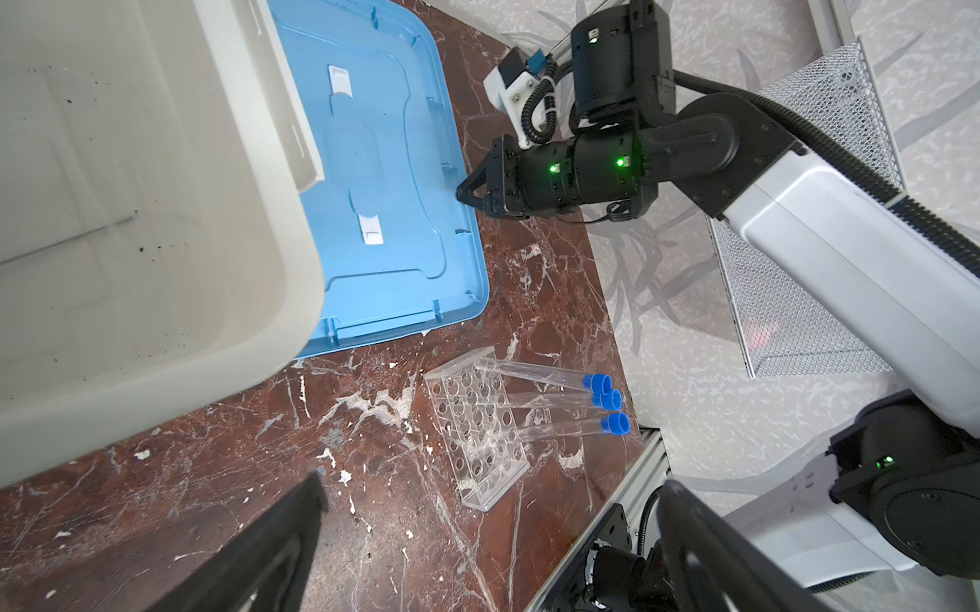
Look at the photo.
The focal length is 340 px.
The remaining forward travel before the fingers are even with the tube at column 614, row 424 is 5.8 inches.
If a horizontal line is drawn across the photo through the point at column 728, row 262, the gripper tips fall below it.
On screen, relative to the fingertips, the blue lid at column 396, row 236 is higher.
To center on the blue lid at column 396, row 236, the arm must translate left.
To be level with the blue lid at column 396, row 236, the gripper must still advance 11.2 inches.
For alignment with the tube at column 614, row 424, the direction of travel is right.
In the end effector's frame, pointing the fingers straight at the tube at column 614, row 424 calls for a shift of 4.2 inches to the right and 4.7 inches down.
